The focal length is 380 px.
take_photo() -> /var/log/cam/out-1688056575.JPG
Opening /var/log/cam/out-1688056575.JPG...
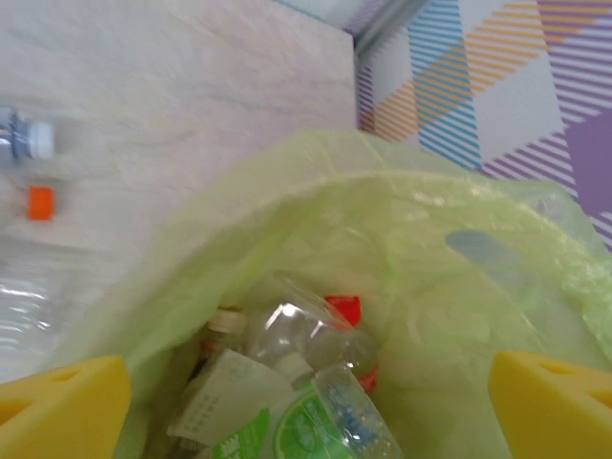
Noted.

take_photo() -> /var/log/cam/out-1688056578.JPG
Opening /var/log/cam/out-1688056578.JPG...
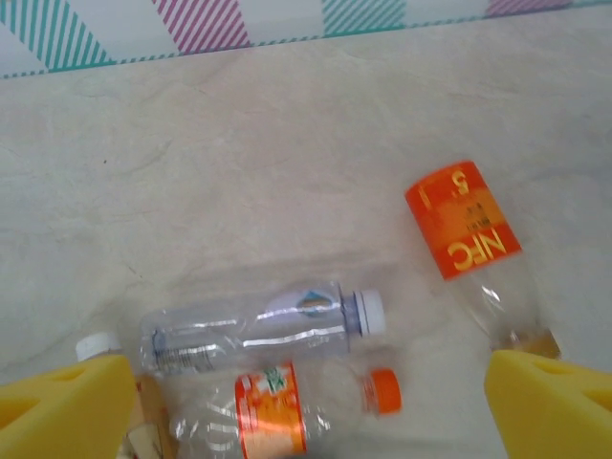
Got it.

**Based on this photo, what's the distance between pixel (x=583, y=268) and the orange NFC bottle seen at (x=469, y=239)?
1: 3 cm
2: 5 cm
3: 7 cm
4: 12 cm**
4

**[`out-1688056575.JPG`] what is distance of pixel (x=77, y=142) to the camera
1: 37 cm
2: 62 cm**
1

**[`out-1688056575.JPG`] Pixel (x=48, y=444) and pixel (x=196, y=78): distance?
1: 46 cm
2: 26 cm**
1

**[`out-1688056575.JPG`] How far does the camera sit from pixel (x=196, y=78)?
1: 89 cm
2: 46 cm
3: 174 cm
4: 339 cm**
2

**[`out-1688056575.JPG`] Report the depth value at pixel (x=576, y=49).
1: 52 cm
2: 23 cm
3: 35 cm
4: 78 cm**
3

